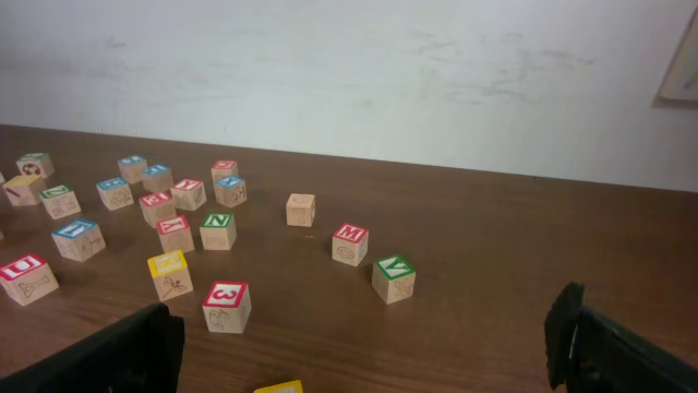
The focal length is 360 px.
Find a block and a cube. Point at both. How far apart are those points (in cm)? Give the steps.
Block: at (226, 301), depth ≈ 29.0 cm
Cube: at (170, 276), depth ≈ 32.2 cm
Offset across the image ≈ 6.3 cm
Depth offset = 32.2 - 29.0 = 3.2 cm
Total distance = sqrt(offset across the image^2 + depth offset^2) = sqrt(6.3^2 + 3.2^2) = 7.1 cm
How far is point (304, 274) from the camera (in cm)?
36.6
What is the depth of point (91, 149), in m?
0.646
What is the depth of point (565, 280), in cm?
36.8
